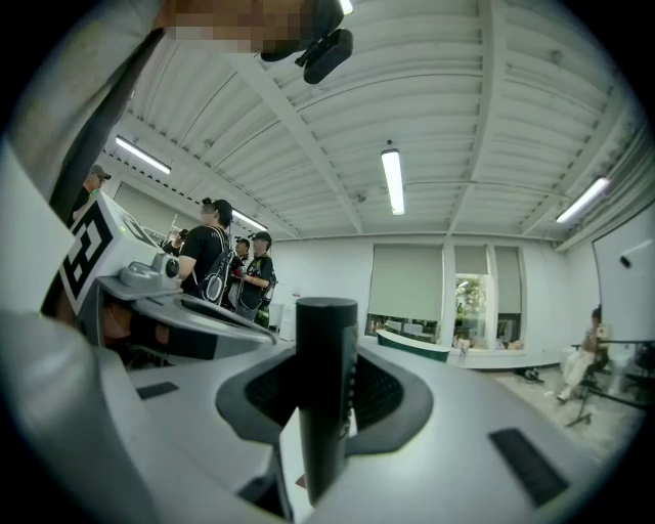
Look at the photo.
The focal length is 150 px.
At what distance from the camera does point <271, 133> appear? Roughly is fine.
1.5 metres.
Distance from camera to point <385, 340> minus distance to point <306, 135>: what is it? Roughly is fine.
0.8 metres.
How distant is point <385, 340> from point <426, 251>? Roughly is fine.
2.1 metres.
Is it more than 6 metres from the camera to point <191, 213>?
Nope.
From this vantage point, how far off is point <426, 251>? Roughly is fine.
3.1 metres.
depth from camera for point <436, 330>
Roughly is fine.
2.6 metres.
Estimate the distance between the camera and point <452, 284>. Roughly is fine.
2.6 metres.
